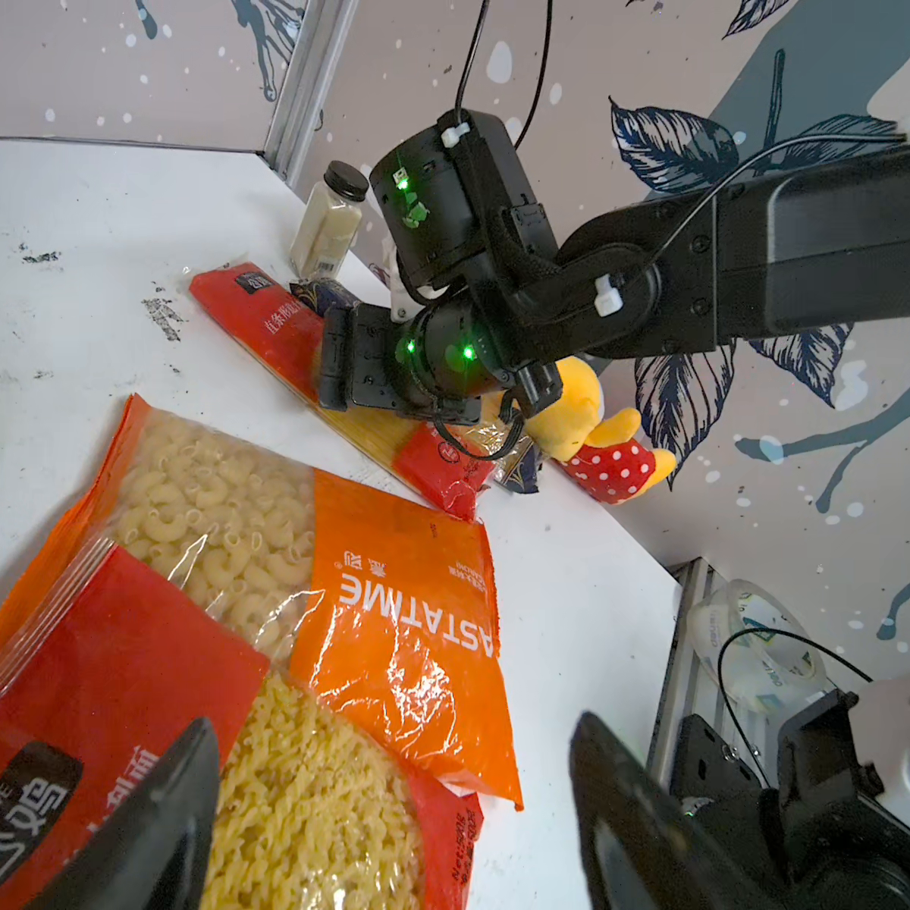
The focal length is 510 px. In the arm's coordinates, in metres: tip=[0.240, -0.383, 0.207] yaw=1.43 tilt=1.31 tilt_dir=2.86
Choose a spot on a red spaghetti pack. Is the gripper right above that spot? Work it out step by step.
Red spaghetti pack: pixel (336, 829)
Where the gripper would land: (175, 890)
Offset right in the picture ≈ 0.049 m
Offset up in the picture ≈ 0.015 m
Picture right, in the arm's axes = (cos(yaw), sin(yaw)) = (cos(1.43), sin(1.43)) = (0.140, 0.990)
Picture up, in the arm's axes = (-sin(yaw), cos(yaw)) = (-0.990, 0.140)
Move = offset right × picture right + offset up × picture up = 0.049 × (0.140, 0.990) + 0.015 × (-0.990, 0.140) = (-0.008, 0.051) m
Goal = tip + move = (0.240, -0.383) + (-0.008, 0.051) = (0.232, -0.332) m
Length of the move = √((-0.008)² + 0.051²) = 0.052 m
Lined up (within 0.02 m)? 0.052 ≥ 0.02, so no
